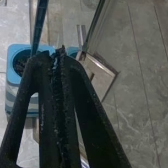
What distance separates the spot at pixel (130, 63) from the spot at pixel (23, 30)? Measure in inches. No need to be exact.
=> Roughly 20 in.
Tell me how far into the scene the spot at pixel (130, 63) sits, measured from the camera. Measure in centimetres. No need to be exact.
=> The camera is 49 cm from the spot at pixel (130, 63).
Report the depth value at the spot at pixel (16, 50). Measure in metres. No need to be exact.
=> Around 0.69 m.
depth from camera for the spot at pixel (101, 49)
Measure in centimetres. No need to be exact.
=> Approximately 50 cm.
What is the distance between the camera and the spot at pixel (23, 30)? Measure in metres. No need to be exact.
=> Around 0.95 m.
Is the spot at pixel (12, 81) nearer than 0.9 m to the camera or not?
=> Yes
